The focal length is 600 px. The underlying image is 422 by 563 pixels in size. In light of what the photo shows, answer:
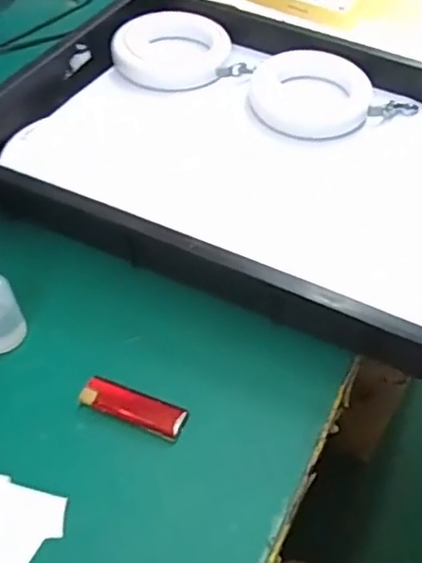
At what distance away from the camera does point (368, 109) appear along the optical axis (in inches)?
24.39

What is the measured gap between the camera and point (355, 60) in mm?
659

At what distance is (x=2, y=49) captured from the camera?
0.768m

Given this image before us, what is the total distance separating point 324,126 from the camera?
635mm

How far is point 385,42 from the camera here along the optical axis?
751mm

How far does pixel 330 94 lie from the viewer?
638 millimetres

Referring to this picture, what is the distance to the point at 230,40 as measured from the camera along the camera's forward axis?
2.251 feet

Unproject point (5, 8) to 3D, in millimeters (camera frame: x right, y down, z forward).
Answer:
(-271, -366, 799)

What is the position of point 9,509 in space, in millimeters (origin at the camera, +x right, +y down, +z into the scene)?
(-127, 145, 429)

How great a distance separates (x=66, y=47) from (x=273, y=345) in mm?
396

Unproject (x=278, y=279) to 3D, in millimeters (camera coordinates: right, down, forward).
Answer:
(53, -3, 458)

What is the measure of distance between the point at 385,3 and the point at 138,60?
41.9 centimetres

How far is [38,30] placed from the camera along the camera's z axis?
79.0 centimetres

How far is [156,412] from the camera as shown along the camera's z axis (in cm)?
46.9
